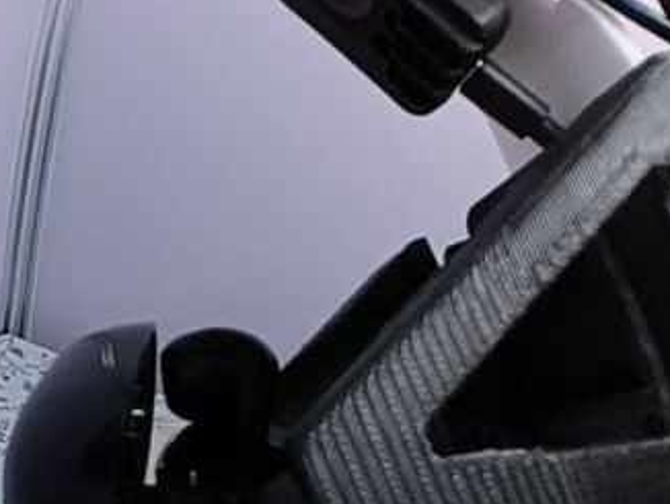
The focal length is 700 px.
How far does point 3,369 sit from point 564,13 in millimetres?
714

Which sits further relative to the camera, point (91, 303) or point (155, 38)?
point (91, 303)

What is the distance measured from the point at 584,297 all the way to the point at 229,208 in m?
0.675

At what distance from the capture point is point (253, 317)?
30.04 inches

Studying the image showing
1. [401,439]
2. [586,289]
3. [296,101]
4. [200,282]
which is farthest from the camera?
[200,282]

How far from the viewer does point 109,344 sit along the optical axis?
0.310 ft

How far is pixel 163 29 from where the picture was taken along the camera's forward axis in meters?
0.755

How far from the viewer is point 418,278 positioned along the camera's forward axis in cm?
16.1

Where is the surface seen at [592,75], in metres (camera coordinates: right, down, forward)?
(0.056, -0.037, 0.140)

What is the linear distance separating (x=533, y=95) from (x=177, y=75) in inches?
26.33

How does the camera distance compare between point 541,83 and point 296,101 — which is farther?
point 296,101

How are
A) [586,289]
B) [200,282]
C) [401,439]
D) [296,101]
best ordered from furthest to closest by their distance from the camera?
[200,282]
[296,101]
[586,289]
[401,439]

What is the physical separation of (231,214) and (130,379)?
2.222 ft

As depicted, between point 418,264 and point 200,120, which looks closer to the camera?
point 418,264

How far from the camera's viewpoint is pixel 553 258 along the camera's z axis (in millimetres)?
84

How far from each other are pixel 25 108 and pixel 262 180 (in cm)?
31.2

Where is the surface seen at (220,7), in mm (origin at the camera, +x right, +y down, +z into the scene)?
(-120, -270, 734)

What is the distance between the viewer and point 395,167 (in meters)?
0.706

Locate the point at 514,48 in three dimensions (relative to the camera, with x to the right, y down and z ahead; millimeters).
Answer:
(40, -44, 146)

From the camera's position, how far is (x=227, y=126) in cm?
74.8

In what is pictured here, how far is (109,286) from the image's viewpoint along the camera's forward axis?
808 mm

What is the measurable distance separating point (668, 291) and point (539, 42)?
7.0 centimetres

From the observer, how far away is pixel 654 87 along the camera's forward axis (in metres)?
0.090
